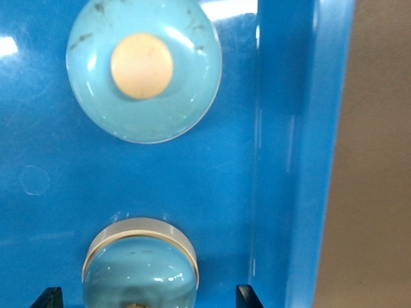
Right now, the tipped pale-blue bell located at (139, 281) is 3.4 centimeters from the gripper tips.
